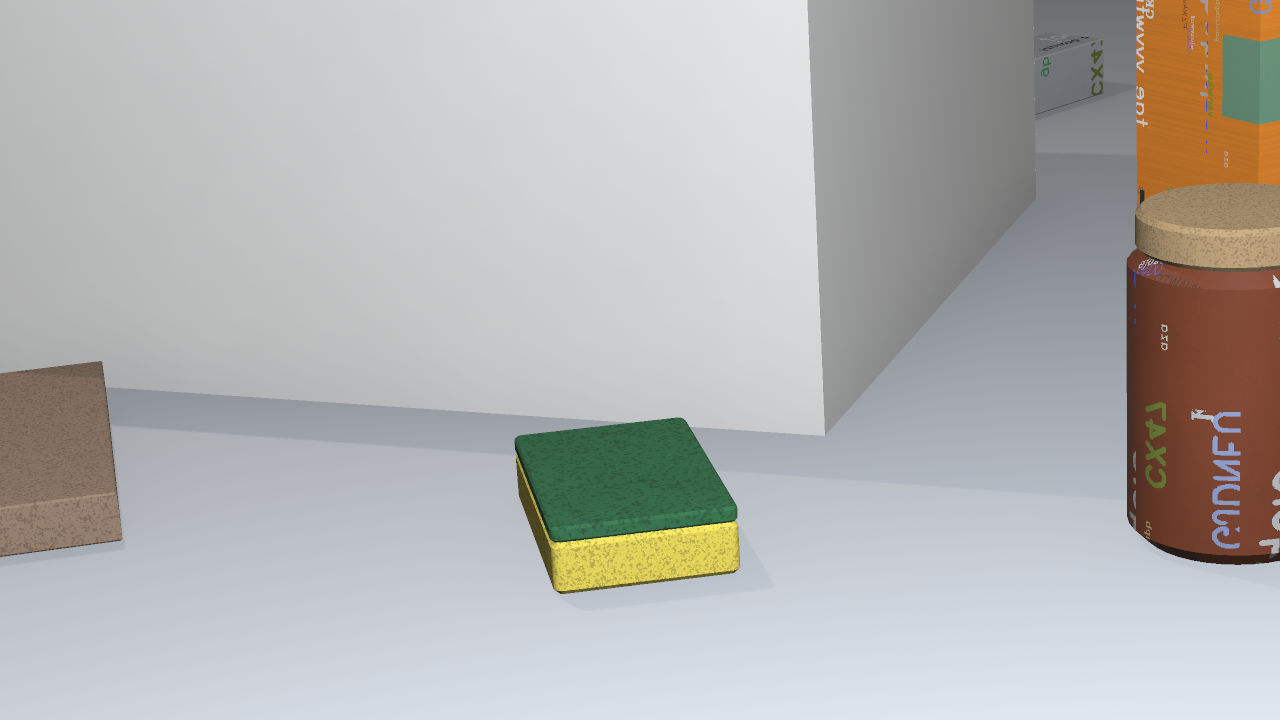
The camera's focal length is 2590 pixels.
Prompt: Is the spot at pixel [534, 137] in front of the sponge at [626, 505], as seen from the camera?
Options: Yes | No
Response: No

Prompt: What's the depth to the spot at pixel [390, 34]?
Options: 109.6 centimeters | 495.2 centimeters | 233.0 centimeters | 1052.7 centimeters
Response: 109.6 centimeters

Prompt: How far away does the spot at pixel [665, 205] sit from the point where this was shot?
Options: 54.6 centimeters | 107.4 centimeters | 27.8 centimeters
Response: 107.4 centimeters

Prompt: How far away does the spot at pixel [443, 51] sit from the point where this was shot?
Options: 108.9 centimeters | 76.3 centimeters
Response: 108.9 centimeters

Prompt: Estimate depth: the spot at pixel [482, 356].
Options: 75.7 centimeters | 112.8 centimeters
Response: 112.8 centimeters

